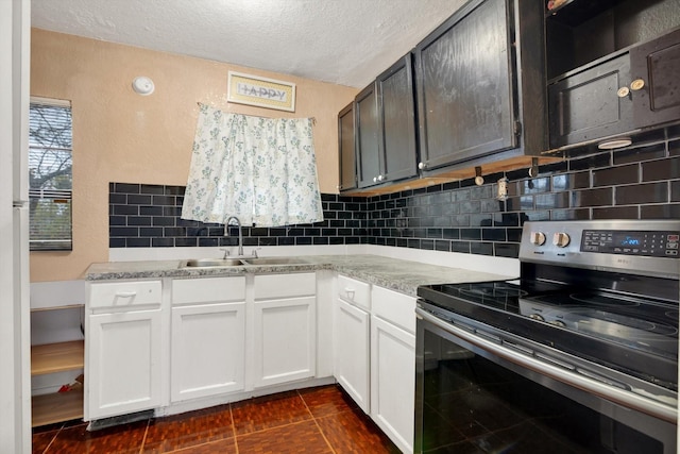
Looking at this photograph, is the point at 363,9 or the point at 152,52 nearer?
the point at 363,9

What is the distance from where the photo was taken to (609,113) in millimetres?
1067

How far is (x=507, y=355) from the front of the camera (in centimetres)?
92

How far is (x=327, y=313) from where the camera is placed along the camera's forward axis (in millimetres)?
2213

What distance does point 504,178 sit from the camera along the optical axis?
64.7 inches

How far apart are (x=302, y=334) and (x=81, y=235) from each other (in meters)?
1.54

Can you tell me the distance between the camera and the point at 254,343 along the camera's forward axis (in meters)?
2.04

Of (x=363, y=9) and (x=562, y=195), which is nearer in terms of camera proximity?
(x=562, y=195)

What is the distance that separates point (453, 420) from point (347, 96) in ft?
8.40

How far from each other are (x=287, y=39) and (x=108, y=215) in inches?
64.4

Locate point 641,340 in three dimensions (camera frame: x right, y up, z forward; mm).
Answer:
(619, -233, 698)

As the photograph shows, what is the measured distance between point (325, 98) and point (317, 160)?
531 mm

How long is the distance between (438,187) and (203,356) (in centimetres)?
174

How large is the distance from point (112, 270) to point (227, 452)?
3.61 ft

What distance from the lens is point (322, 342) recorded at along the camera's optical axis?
2205 mm

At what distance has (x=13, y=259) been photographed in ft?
1.87

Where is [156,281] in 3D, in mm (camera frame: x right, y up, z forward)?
(-992, -293, 1840)

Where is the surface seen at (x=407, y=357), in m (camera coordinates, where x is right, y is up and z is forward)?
(0.28, -0.55, 1.43)

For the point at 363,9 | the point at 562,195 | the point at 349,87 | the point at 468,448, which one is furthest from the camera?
the point at 349,87

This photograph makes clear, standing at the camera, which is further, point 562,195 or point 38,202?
point 38,202

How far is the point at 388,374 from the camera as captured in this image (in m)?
1.58

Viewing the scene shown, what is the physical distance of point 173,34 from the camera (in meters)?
2.15

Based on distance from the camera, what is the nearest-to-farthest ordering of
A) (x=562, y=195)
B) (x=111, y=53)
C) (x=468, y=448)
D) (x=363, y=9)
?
(x=468, y=448) → (x=562, y=195) → (x=363, y=9) → (x=111, y=53)
